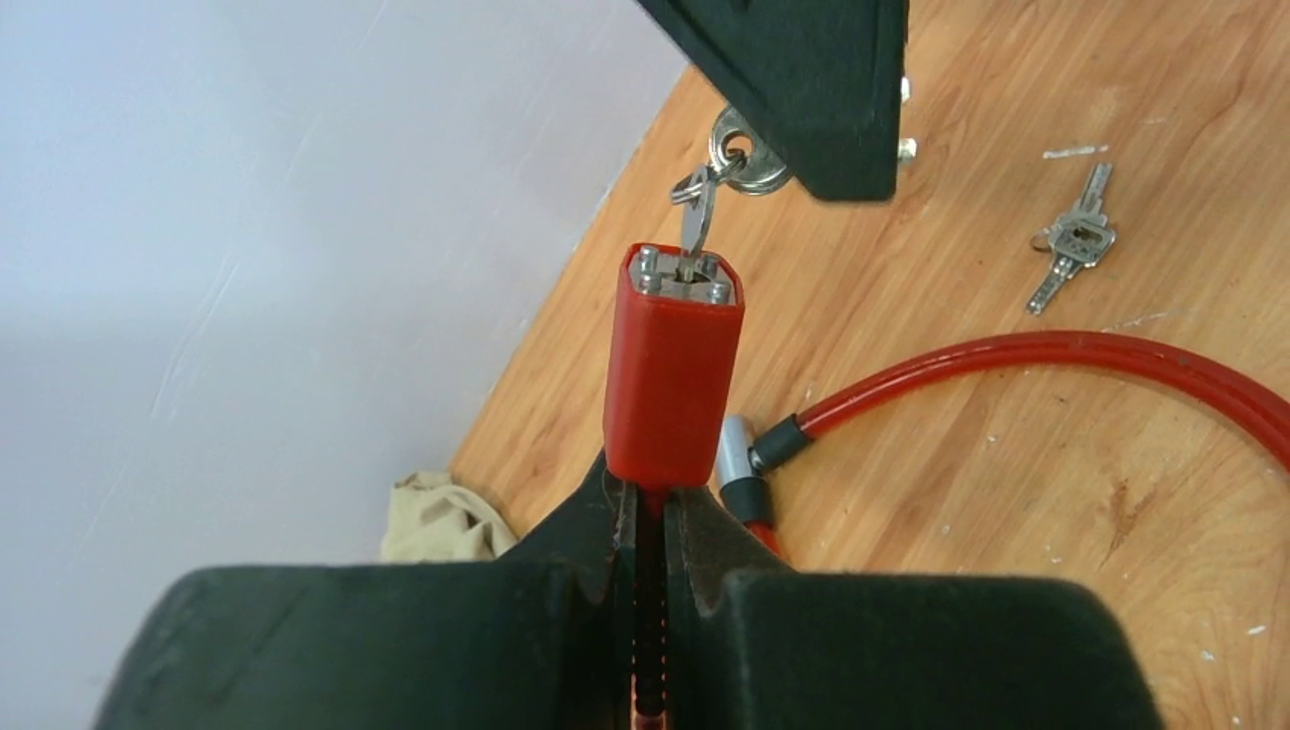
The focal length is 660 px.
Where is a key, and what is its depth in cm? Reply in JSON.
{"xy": [1082, 244], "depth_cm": 25.7}
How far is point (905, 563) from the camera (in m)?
0.262
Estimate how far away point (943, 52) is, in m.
0.367
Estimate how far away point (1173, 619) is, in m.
0.194
